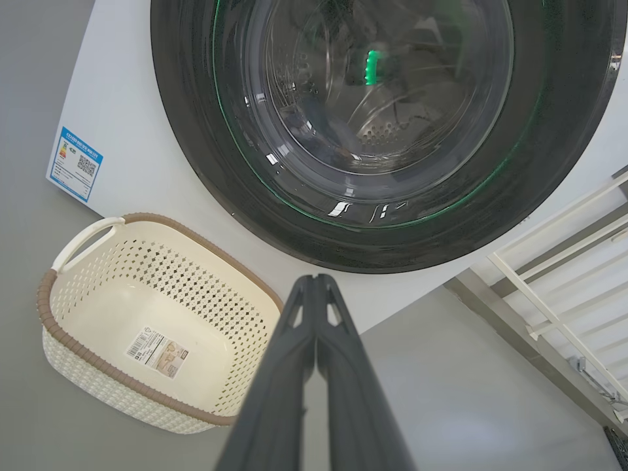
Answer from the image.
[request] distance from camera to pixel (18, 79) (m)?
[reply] Close to 0.582 meters.
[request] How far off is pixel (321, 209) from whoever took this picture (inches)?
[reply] 16.4 inches, roughly.
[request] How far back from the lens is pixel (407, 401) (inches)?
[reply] About 29.4 inches from the camera.
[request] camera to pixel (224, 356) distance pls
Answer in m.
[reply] I'd estimate 0.535 meters.
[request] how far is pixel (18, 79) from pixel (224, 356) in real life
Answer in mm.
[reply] About 642 millimeters, straight-line.
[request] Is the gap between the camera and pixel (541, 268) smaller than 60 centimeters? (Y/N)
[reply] N.
